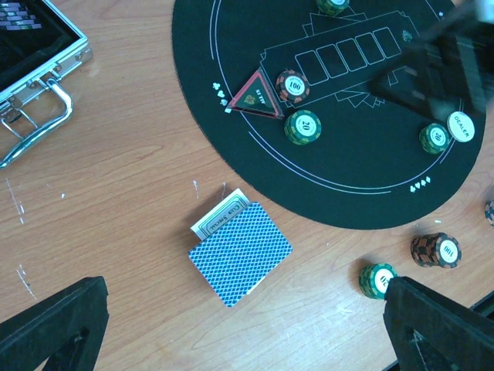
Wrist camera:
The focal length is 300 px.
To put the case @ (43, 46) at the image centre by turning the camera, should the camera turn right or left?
Left
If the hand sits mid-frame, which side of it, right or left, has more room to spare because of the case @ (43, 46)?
Right
